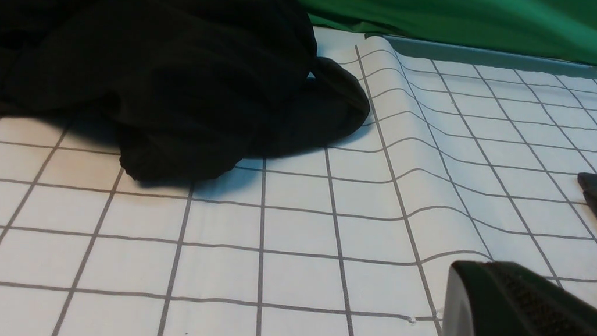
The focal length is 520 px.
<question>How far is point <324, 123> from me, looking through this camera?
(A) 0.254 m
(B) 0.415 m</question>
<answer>(B) 0.415 m</answer>
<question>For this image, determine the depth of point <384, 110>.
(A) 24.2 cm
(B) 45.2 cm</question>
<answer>(B) 45.2 cm</answer>
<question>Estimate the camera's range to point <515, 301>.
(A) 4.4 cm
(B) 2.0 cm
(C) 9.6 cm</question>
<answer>(C) 9.6 cm</answer>
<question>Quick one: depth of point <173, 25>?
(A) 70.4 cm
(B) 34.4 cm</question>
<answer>(B) 34.4 cm</answer>
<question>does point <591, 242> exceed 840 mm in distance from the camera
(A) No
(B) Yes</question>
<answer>(A) No</answer>
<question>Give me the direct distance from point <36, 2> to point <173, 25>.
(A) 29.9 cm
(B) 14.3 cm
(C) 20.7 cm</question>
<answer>(B) 14.3 cm</answer>
